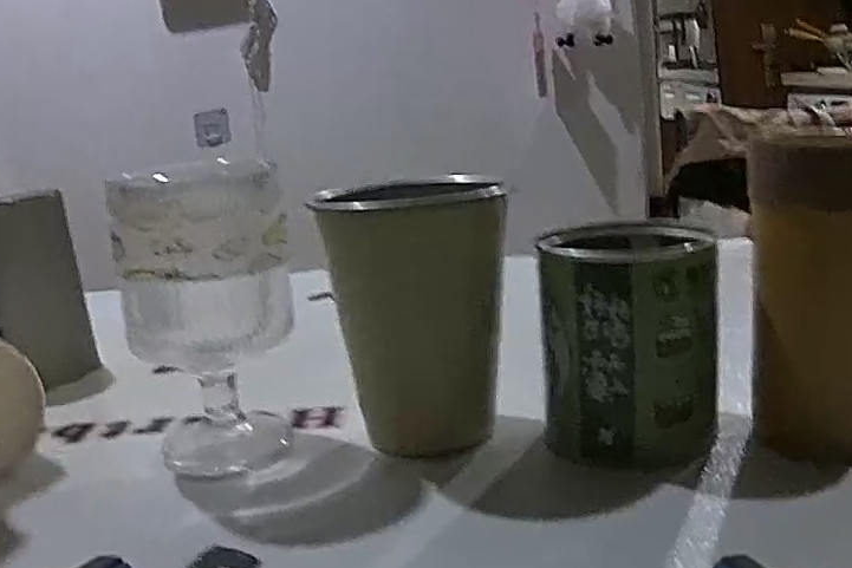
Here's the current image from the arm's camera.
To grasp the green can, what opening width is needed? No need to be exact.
Around 64mm across.
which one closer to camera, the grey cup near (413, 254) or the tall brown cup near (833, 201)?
the tall brown cup
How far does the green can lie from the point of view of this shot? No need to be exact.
The depth is 301mm.
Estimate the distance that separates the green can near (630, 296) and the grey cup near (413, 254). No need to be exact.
Estimated: 80mm.
